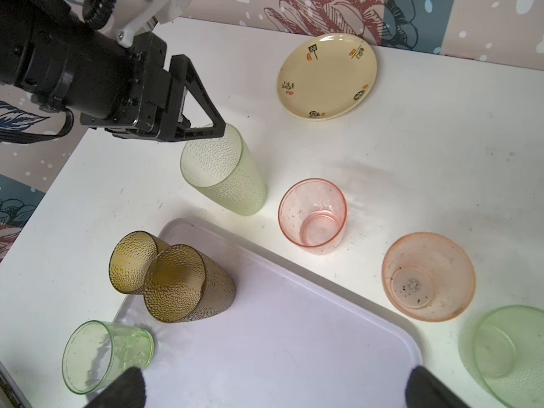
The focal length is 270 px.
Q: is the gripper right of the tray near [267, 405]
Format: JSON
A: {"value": true}
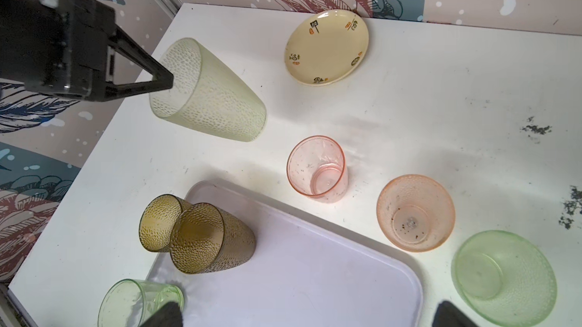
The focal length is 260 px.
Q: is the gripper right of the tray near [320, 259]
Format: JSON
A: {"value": false}
